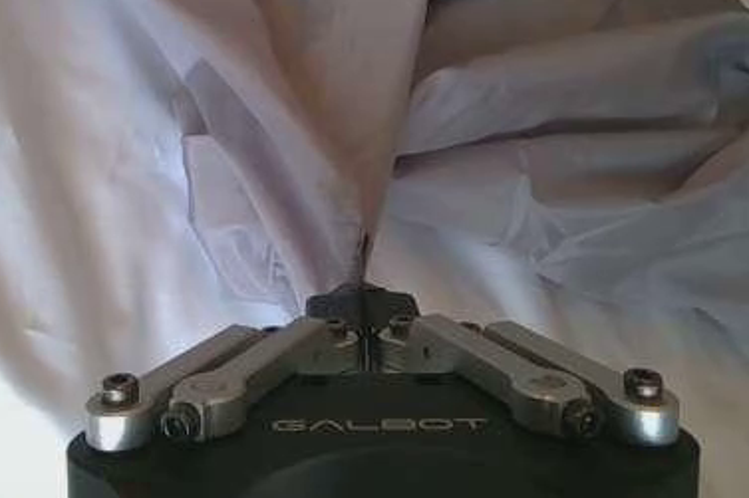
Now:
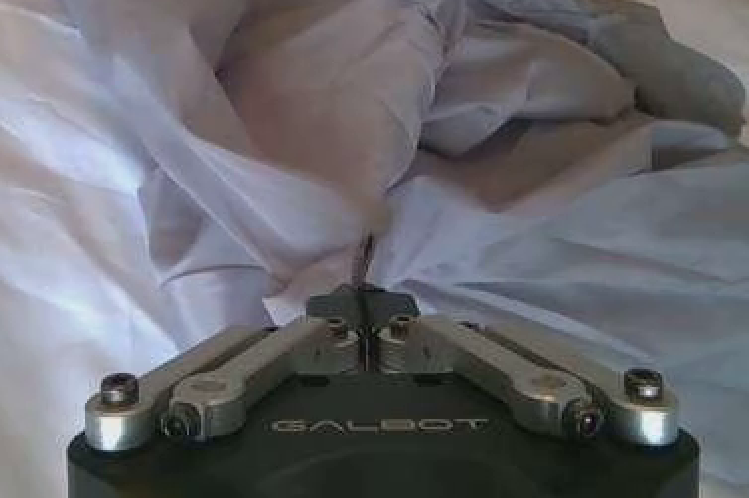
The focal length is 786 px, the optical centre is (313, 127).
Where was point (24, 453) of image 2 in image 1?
[33, 61]
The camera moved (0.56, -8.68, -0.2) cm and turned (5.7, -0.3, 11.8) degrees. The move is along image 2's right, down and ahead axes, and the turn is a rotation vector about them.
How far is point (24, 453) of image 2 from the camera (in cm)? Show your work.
In image 1: (33, 61)
Lens distortion: small
With the camera's turn undone = (33, 61) rotated by (-5.7, 0.3, -11.8) degrees = (38, 197)
Disparity in y = 197 - 453 = -256 px
Pixels from centre = 197 - 127 = 70 px
Depth = (focal length * move down - pixels from centre * move ahead) / disparity = (786 * (-8.68) - 70 * (-0.2)) / (-256) = (-6822.48 - (-14)) / (-256) = -6808.48 / (-256) = 26.6 cm
